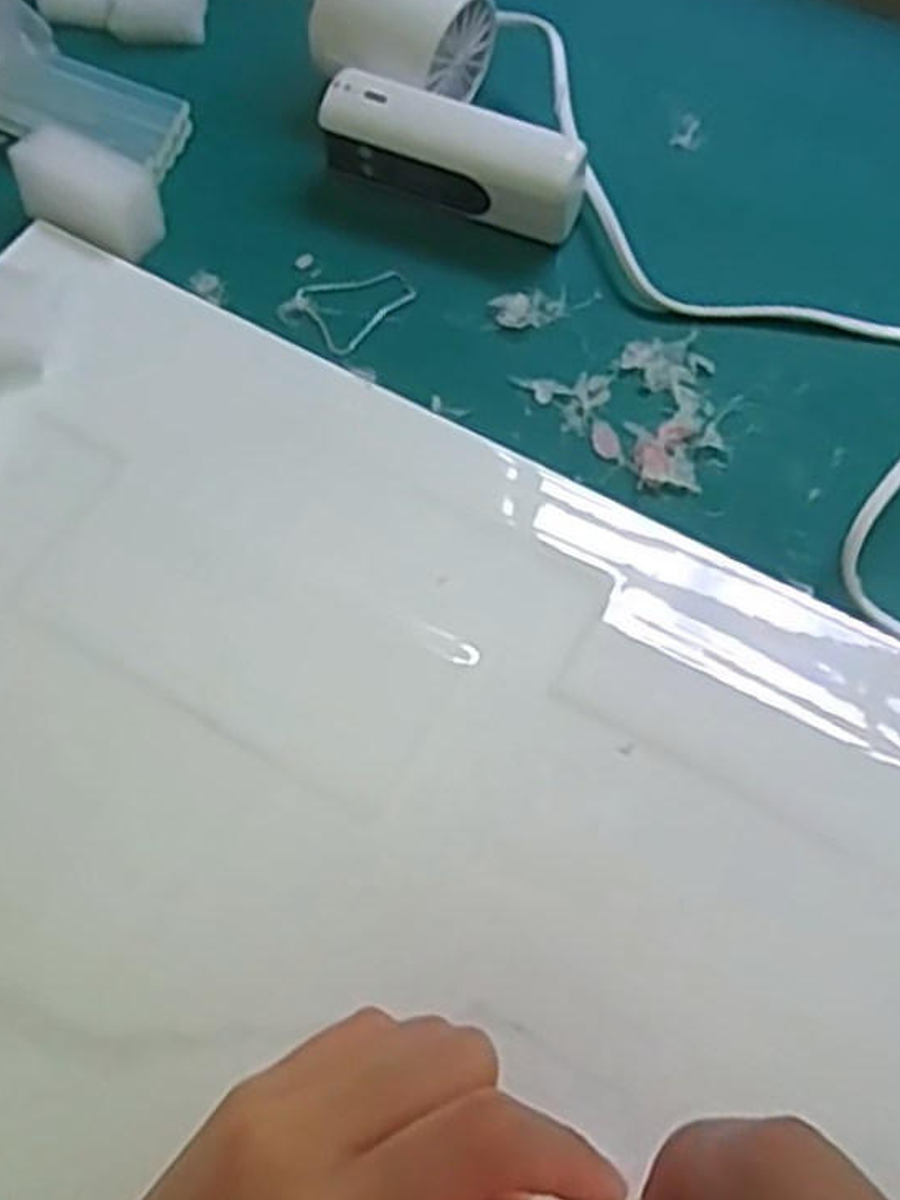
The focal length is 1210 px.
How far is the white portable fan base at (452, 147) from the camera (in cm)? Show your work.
Opposite edges: (318, 111), (583, 199)
True size ≈ 10.3 cm
Size in pixels = √((583 − 318)² + (199 − 111)²) = 279 px
Distance from the camera = focal length × true size ÷ size in pixels = 1210 × 10.3 ÷ 279 = 44.7 cm
